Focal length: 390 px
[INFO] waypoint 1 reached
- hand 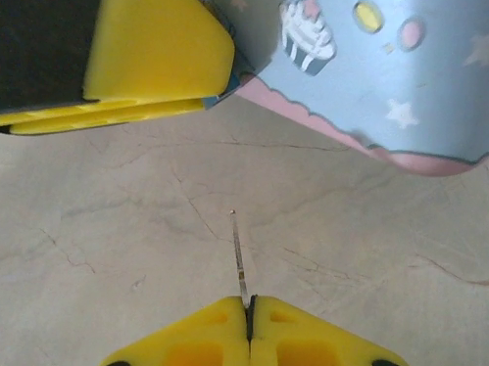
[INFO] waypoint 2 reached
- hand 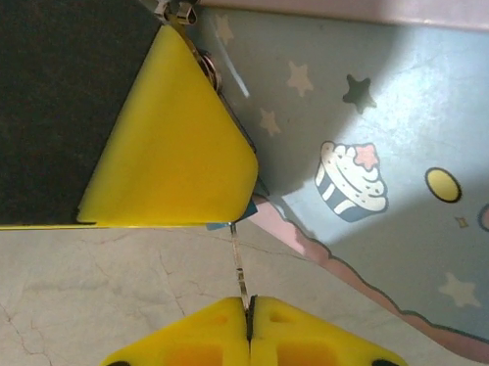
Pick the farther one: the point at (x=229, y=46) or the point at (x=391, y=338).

the point at (x=391, y=338)

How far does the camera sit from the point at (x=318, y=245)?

3.5in

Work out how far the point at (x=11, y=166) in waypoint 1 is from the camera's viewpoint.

13.0in

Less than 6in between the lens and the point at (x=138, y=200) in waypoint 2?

yep

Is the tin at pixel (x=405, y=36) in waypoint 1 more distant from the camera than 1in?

yep

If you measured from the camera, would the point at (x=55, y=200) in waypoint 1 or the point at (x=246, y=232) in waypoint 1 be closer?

the point at (x=246, y=232) in waypoint 1

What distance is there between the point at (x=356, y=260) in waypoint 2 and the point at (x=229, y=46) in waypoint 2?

2.1in

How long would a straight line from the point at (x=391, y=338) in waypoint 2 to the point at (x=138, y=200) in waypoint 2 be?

4.8in

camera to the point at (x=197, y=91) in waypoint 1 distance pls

3.6in

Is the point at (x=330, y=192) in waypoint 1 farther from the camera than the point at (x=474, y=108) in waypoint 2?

yep

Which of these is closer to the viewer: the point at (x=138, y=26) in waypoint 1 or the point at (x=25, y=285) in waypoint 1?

the point at (x=138, y=26) in waypoint 1

